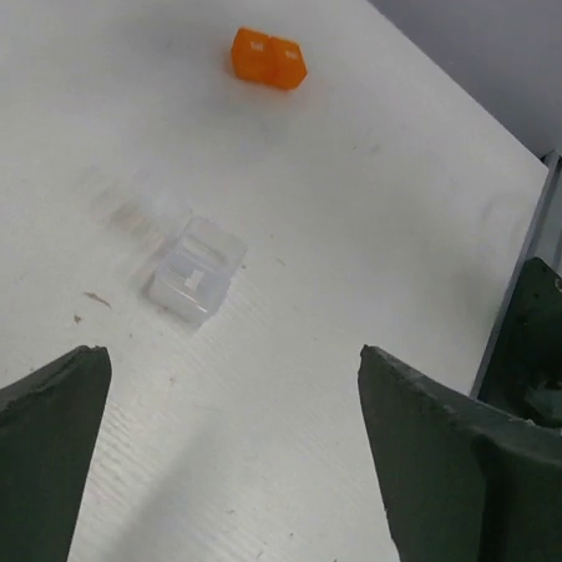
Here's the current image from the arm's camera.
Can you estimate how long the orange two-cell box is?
63 mm.

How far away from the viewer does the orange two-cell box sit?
387 mm.

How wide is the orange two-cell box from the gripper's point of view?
37 mm.

